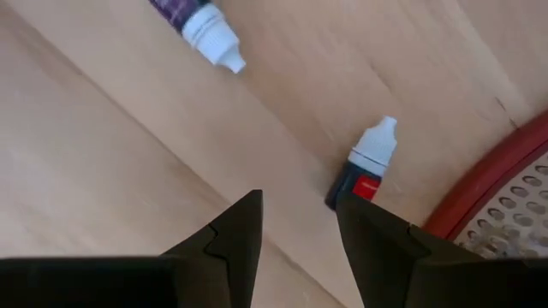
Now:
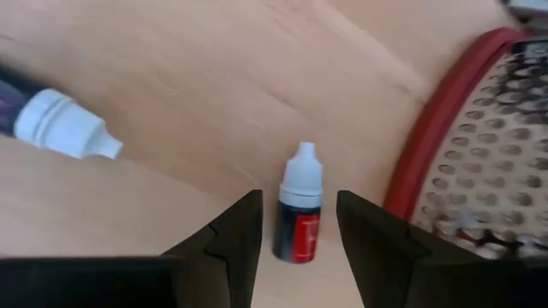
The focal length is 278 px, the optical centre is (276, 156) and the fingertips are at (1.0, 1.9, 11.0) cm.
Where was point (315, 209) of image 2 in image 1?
[377, 177]
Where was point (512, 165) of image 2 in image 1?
out of view
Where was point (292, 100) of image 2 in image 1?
[390, 78]
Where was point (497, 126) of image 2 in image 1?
out of view
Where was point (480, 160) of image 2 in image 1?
out of view
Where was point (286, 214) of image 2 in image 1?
[350, 170]
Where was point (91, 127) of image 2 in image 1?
[229, 42]
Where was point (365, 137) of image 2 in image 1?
[444, 136]
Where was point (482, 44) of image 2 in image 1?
out of view
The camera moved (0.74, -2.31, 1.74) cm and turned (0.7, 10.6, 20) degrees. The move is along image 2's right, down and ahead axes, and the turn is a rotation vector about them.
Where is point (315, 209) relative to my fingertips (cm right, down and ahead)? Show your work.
In image 1: (377, 177)
Lens distortion: small
Without the rotation = (377, 177) rotated by (-0.7, -10.6, -20) degrees = (324, 154)
Shift in y = 154 − 209 = -55 px
Pixels from centre = 154 − 156 = -2 px
Depth = (focal length × move down − pixels from centre × move ahead) / shift = (278 × (-2.31) − (-2) × 1.74) / (-55) = (-642.18 − (-3.48)) / (-55) = -638.7 / (-55) = 11.6 cm
Right of the camera = (x − centre x) × depth / focal length = (315 − 276) × 11.6 / 278 = 1.6 cm
Down from the camera = (y − centre y) × depth / focal length = (209 − 156) × 11.6 / 278 = 2.2 cm
Offset = (right, down, depth) − fingertips = (1.6, 2.2, 11.6) − (1.0, 1.9, 11.0) = (0.6, 0.3, 0.6) cm
Would the fingertips close on that exact spot? maybe
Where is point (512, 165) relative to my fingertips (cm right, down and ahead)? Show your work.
In image 1: out of view, so can't triangulate
Estimated depth ≈ 11.2 cm
Right of the camera ≈ 9.7 cm
Down from the camera ≈ 0.4 cm
Offset = (right, down, depth) − fingertips = (9.7, 0.4, 11.2) − (1.0, 1.9, 11.0) = (8.7, -1.5, 0.2) cm
Would the fingertips close on that exact spot? no
